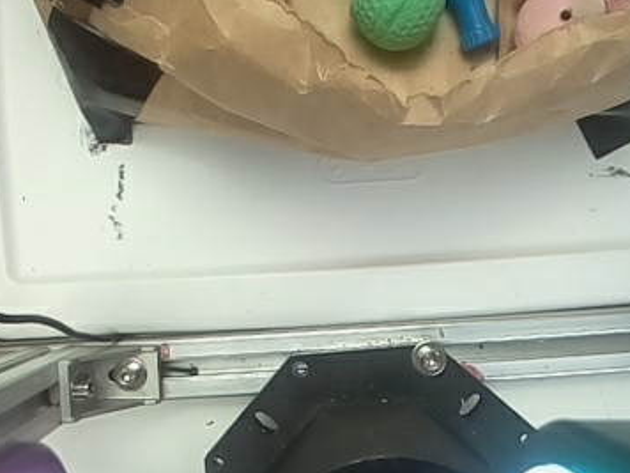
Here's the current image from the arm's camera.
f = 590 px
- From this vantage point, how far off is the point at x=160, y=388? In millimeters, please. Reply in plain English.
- I'd say 271 mm.
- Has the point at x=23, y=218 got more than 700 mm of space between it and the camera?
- No.
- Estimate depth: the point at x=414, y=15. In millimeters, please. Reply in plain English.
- It's roughly 265 mm from the lens.
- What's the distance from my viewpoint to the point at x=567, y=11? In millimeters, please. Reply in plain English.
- Somewhere near 260 mm.
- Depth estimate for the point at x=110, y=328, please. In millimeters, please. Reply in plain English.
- Depth: 278 mm.
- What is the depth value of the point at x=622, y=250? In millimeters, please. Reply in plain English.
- Estimated at 289 mm.
